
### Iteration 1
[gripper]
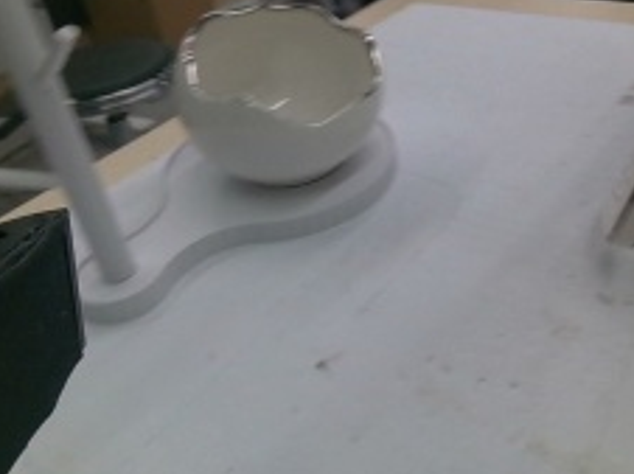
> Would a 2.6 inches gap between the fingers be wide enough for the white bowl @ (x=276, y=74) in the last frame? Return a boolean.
false

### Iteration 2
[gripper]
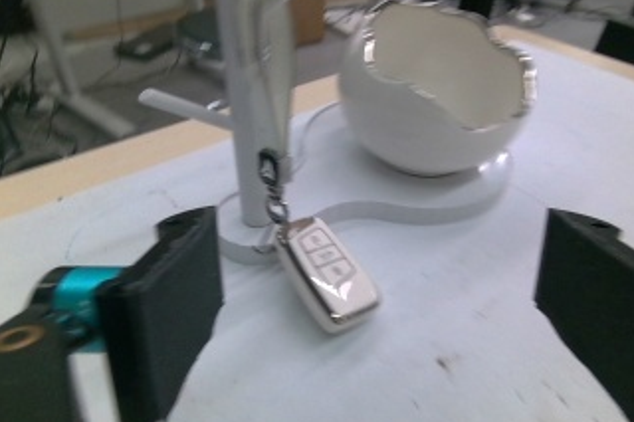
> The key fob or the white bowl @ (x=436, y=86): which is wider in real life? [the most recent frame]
white bowl
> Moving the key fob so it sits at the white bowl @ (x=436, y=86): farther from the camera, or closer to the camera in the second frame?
farther
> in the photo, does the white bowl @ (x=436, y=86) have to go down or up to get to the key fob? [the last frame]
down
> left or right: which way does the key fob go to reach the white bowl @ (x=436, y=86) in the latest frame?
right
